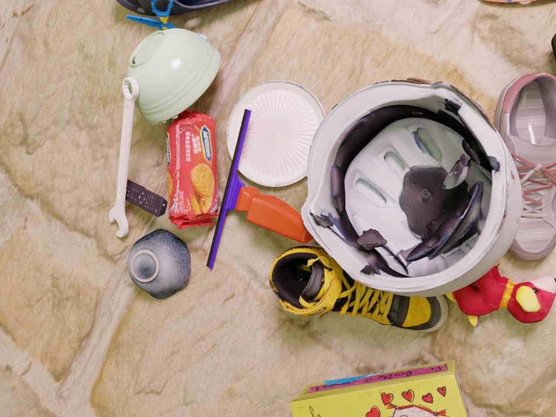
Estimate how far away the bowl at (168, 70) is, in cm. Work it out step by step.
Edges: (205, 37), (137, 106)
True size across the line of sight: about 14.1 cm
Size in pixels = sqrt((205 - 137)^2 + (106 - 37)^2) = 97 px
Focal length: about 530 px
Distance = focal length * true size / size in pixels = 530 * 14.1 / 97 = 77.0 cm
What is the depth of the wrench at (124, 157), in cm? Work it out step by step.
Edges: (129, 76), (118, 236)
True size across the line of sight: about 24.2 cm
Size in pixels = sqrt((129 - 118)^2 + (236 - 76)^2) = 160 px
Distance = focal length * true size / size in pixels = 530 * 24.2 / 160 = 80.2 cm
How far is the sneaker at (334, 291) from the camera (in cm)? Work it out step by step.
Edges: (271, 267), (443, 325)
True size across the line of sight: about 23.6 cm
Size in pixels = sqrt((443 - 271)^2 + (325 - 267)^2) = 182 px
Distance = focal length * true size / size in pixels = 530 * 23.6 / 182 = 68.7 cm
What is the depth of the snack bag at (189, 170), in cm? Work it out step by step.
Edges: (191, 111), (194, 226)
True size across the line of sight: about 17.3 cm
Size in pixels = sqrt((194 - 191)^2 + (226 - 111)^2) = 115 px
Distance = focal length * true size / size in pixels = 530 * 17.3 / 115 = 79.7 cm
